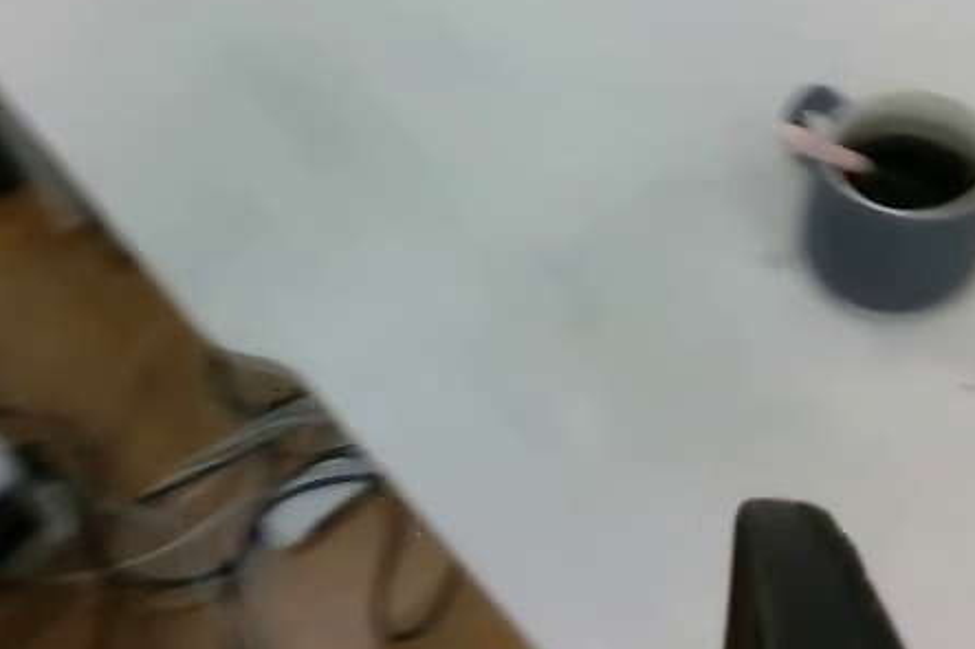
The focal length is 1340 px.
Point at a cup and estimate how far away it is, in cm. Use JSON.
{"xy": [896, 236], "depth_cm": 61.1}
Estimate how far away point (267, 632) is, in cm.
151.1
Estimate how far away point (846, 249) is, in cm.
64.3
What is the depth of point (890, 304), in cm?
65.9
